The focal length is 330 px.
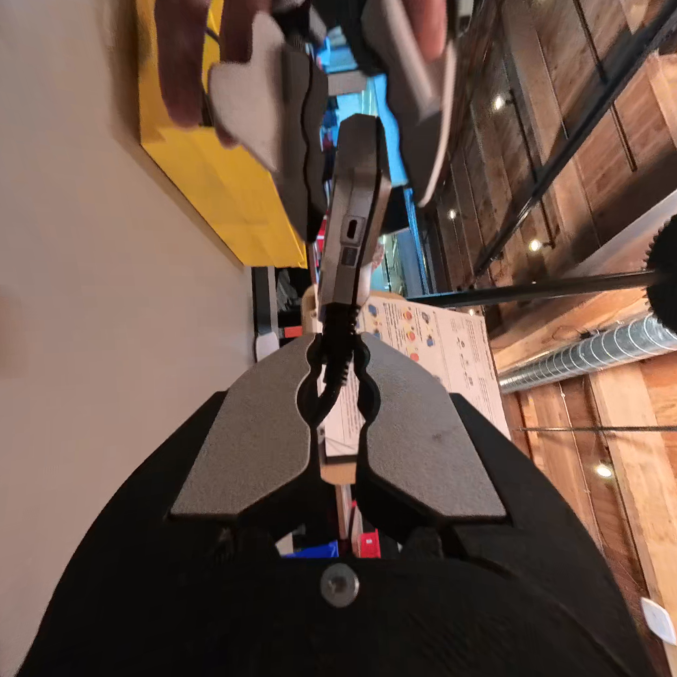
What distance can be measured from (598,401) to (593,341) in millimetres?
953

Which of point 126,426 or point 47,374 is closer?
point 47,374

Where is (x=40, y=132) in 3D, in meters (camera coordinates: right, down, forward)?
(-0.171, -0.117, 0.195)

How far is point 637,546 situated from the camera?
9.077 feet

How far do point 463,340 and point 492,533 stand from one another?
0.69m

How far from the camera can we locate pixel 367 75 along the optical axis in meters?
0.23

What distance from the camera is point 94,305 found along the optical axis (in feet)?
0.70

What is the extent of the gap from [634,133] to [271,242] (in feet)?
12.85

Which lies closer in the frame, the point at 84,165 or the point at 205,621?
the point at 205,621

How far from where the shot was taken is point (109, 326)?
22.5 cm

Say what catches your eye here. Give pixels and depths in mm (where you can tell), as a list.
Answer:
- switch (353,220): 116 mm
- yellow bin (210,169): 321 mm
- black cable (337,347)

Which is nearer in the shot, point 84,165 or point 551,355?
point 84,165

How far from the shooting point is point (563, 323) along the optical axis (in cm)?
313.5

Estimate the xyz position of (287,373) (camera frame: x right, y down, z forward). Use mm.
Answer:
(-16, 11, 102)

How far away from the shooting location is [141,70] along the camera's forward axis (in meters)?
0.30

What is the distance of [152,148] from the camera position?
29.7cm

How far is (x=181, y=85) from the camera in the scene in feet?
0.49

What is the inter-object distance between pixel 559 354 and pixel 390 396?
11.286ft
